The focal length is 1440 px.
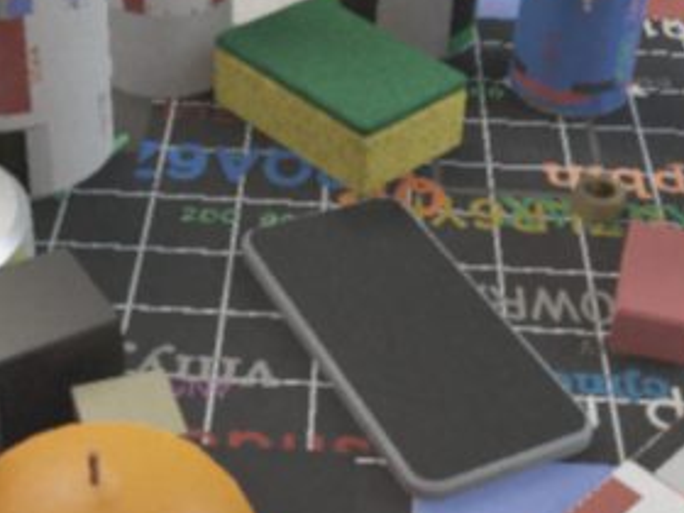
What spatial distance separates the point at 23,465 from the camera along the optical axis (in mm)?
354

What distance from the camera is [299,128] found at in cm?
57.9

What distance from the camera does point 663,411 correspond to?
48.5 cm

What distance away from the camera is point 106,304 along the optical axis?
1.472 feet

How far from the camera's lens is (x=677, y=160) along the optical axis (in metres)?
0.602

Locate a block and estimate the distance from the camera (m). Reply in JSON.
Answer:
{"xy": [658, 294], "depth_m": 0.502}

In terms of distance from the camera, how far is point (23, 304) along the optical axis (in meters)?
0.447

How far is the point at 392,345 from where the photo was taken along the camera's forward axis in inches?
19.33

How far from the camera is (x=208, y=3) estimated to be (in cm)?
59.9

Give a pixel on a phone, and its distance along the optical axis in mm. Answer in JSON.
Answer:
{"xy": [416, 348], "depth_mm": 491}
